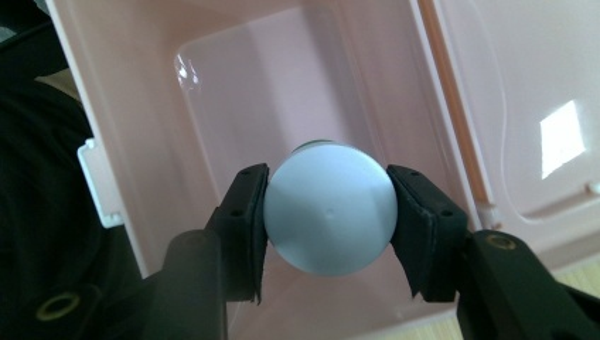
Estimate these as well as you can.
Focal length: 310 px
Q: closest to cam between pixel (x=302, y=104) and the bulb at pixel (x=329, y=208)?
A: Should be the bulb at pixel (x=329, y=208).
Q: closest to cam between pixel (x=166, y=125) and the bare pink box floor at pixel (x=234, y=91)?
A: Should be pixel (x=166, y=125).
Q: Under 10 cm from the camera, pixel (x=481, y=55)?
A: No.
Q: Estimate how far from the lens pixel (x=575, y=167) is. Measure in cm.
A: Looks like 17.3 cm.
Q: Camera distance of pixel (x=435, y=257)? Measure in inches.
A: About 2.9 in.
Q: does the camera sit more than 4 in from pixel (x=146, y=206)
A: Yes.
